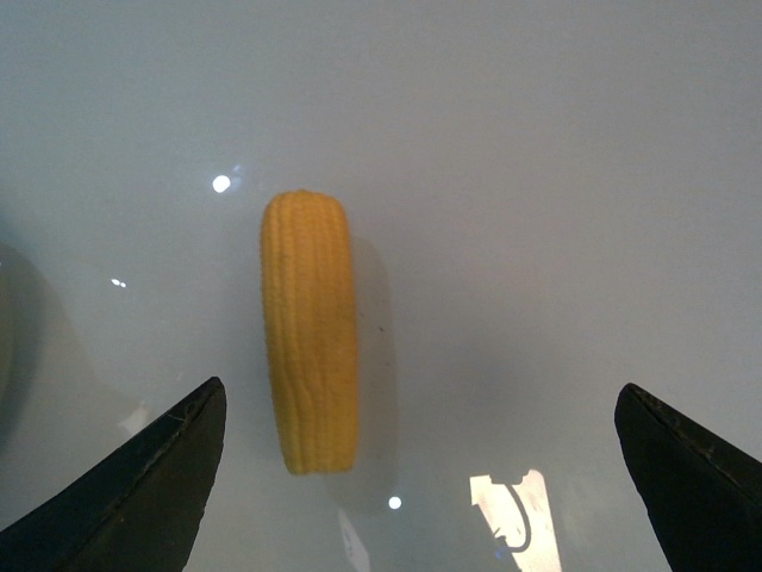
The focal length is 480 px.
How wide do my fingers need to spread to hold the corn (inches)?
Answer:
Something like 1.6 in.
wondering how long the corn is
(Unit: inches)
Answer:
Roughly 5.0 in.
